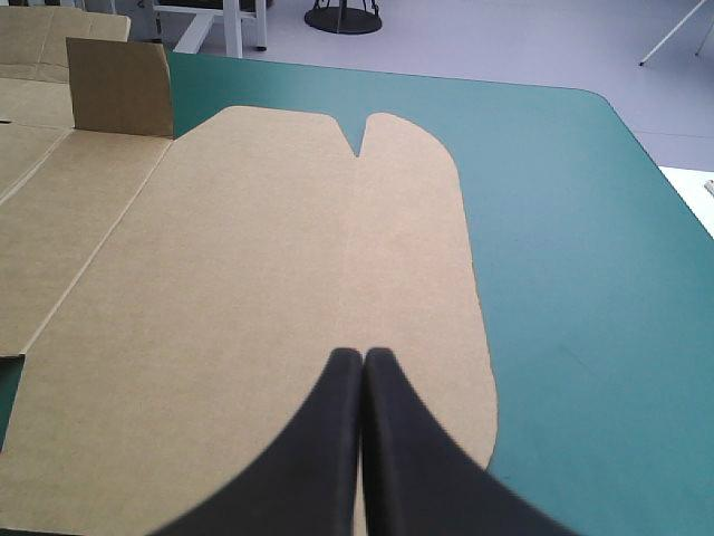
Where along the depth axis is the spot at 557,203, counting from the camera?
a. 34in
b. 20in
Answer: b. 20in
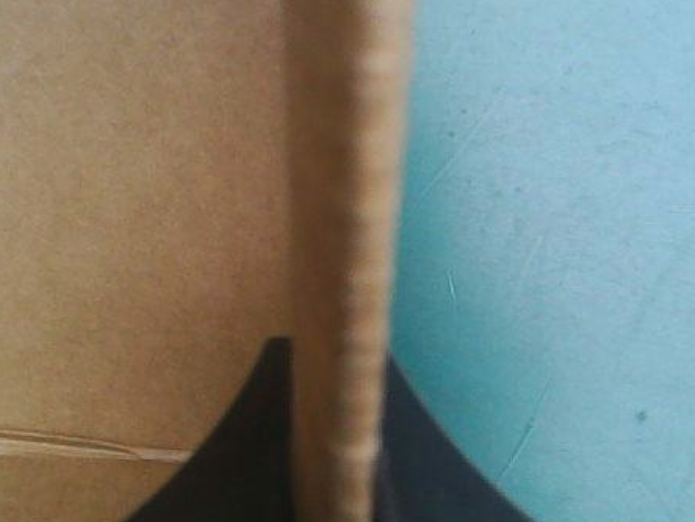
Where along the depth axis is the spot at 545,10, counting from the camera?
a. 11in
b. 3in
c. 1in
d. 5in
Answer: a. 11in
